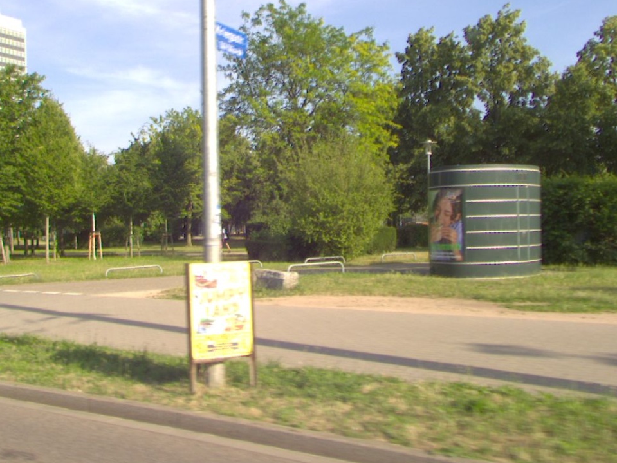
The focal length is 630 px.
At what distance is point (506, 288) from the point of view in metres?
13.5

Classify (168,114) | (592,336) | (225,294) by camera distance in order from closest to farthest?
(225,294), (592,336), (168,114)

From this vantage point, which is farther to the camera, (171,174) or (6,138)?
(171,174)

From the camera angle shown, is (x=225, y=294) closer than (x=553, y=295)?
Yes

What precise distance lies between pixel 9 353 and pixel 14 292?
7717 mm

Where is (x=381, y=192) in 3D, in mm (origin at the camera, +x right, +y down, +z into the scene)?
(2874, -1490, 26059)

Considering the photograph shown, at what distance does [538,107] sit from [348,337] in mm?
33908

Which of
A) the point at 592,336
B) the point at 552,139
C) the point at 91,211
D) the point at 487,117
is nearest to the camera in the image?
the point at 592,336

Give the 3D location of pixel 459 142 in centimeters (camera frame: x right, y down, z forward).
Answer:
(909, -520, 4001)

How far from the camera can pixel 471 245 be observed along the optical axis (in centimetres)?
1603

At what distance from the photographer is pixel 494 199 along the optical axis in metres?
16.1

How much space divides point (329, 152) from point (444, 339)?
19.2 m

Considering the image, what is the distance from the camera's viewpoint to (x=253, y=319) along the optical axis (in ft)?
19.7

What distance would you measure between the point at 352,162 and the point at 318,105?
5064 millimetres

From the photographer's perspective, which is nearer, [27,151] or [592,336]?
[592,336]

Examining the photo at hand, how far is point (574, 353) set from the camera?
745 cm

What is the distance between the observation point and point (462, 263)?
15988 mm

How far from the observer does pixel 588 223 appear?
19.5 m

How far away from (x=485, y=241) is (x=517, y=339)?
8064mm

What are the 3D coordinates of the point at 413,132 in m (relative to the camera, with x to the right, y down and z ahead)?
(7.16, -6.62, 45.23)

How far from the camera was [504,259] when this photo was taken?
53.0ft

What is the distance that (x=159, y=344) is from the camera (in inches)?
320

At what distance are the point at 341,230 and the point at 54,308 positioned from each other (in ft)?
50.5
